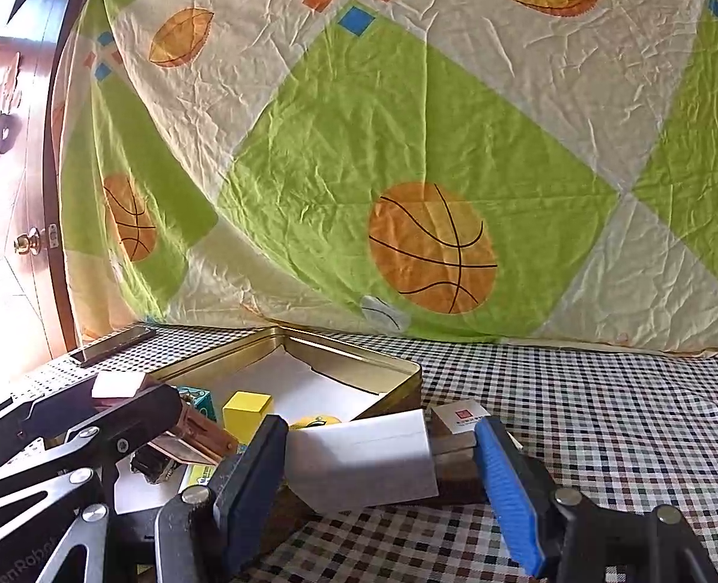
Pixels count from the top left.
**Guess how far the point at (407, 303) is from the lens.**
Maybe 0.456 meters.

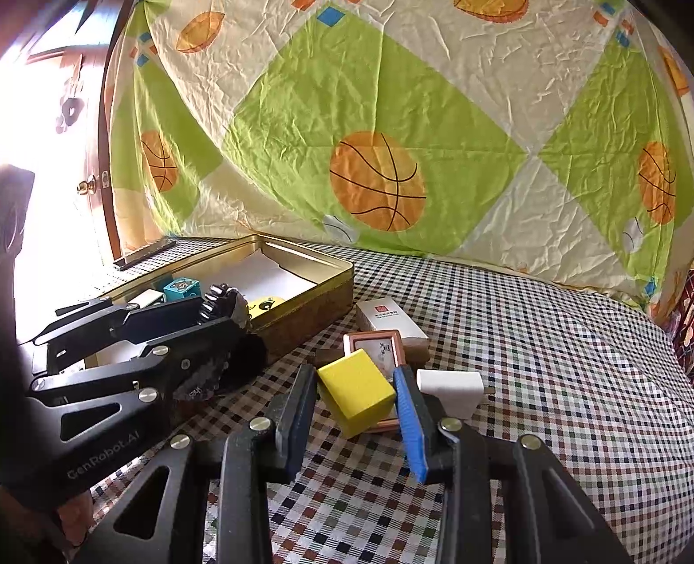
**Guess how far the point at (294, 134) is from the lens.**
Maybe 0.397 meters.

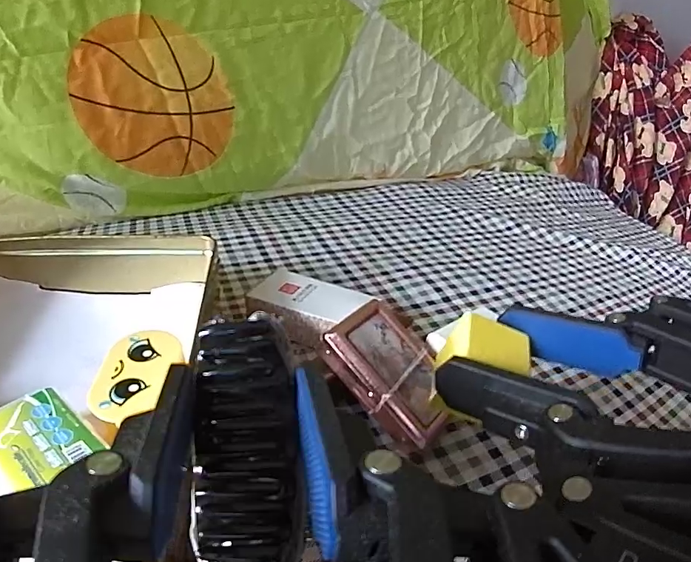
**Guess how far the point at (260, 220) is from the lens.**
Maybe 0.442 meters.

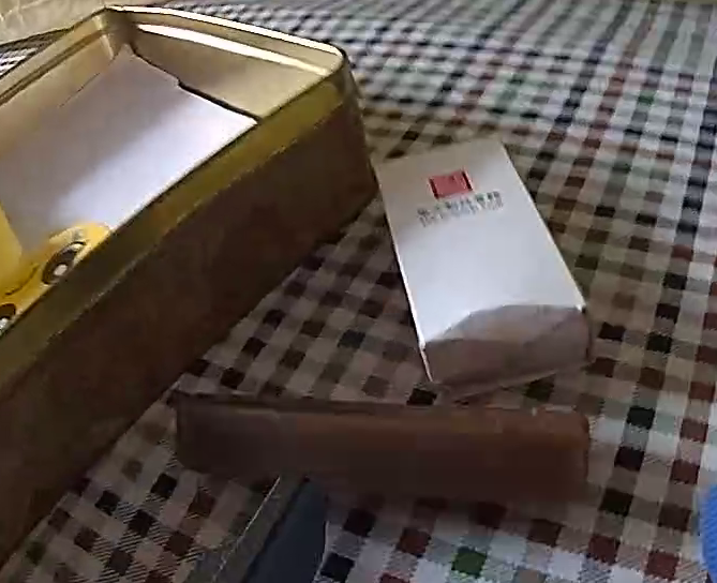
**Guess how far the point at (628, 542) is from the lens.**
Maybe 0.127 meters.

